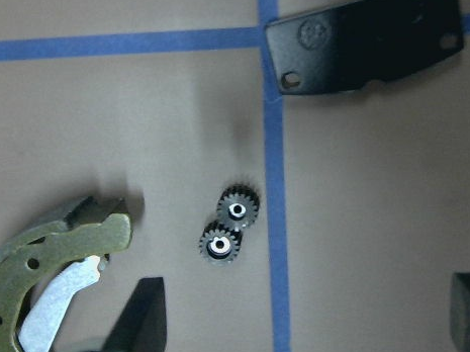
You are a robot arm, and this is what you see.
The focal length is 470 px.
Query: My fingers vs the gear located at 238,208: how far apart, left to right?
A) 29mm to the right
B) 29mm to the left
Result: B
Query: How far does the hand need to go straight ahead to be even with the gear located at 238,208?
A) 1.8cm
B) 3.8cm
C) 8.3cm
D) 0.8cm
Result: C
